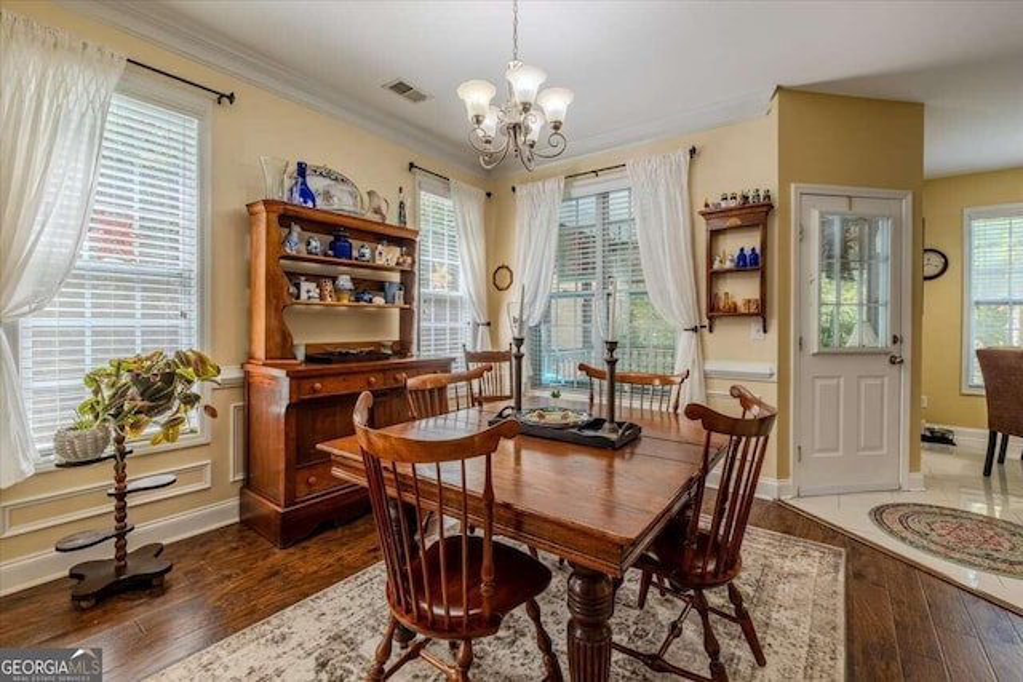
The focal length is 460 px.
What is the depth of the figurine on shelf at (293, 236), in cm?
293.8
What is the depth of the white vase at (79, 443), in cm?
208.4
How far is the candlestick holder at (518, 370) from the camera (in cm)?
219.9
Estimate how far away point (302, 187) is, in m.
3.021
